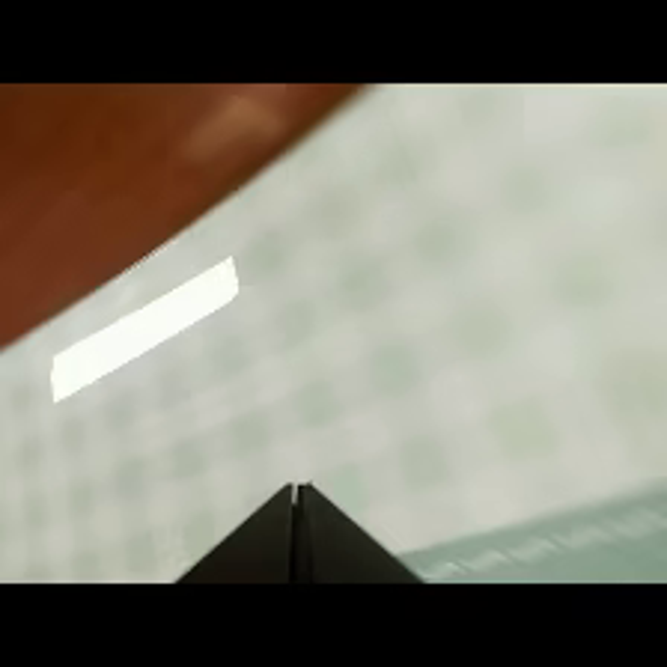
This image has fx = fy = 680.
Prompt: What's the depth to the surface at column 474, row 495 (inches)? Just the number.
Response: 19.6

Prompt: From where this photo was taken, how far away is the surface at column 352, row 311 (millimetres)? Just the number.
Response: 578

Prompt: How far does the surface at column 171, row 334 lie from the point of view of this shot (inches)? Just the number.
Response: 27.1

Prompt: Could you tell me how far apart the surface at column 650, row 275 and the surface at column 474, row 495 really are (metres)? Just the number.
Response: 0.192

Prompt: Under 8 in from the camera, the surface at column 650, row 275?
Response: no

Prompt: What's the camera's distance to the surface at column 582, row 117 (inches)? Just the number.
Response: 19.8

